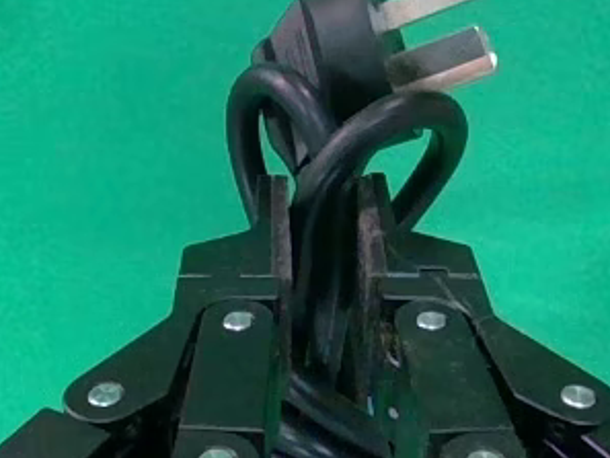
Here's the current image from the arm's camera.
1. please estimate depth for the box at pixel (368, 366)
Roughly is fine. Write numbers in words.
no box in this image
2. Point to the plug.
(362, 37)
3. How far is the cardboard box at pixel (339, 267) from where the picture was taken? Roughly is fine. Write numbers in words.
no cardboard box in this image
